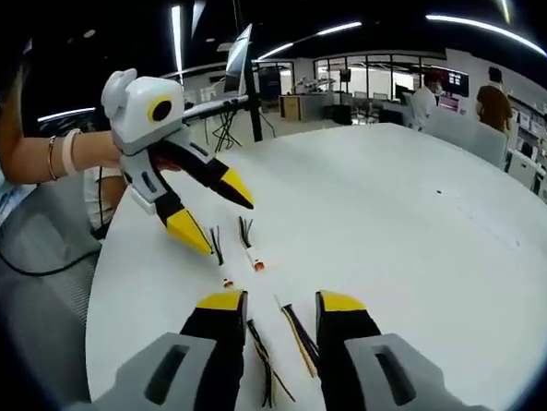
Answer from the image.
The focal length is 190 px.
Input: Find the distance between the spot at <277, 211> and the camera.
Output: The spot at <277, 211> is at a depth of 283 mm.
Input: The spot at <265, 82> vs the spot at <279, 361>: how much deeper into the scene is the first?
Output: The depth gap between the spot at <279, 361> and the farther spot at <265, 82> is 5023 mm.
Input: Depth to the spot at <347, 100>, please.
Output: The distance from the camera to the spot at <347, 100> is 4248 mm.
Input: Guess how far the spot at <331, 213> is from the lens.
Output: The range from the camera to the spot at <331, 213> is 263 mm.
Input: What's the depth to the spot at <309, 329>?
Output: Measured from the camera, the spot at <309, 329> is 136 mm away.
Input: Distance from camera to the spot at <219, 235>: does it exceed 100 mm? Write 1 for yes and 0 for no.
Output: 1
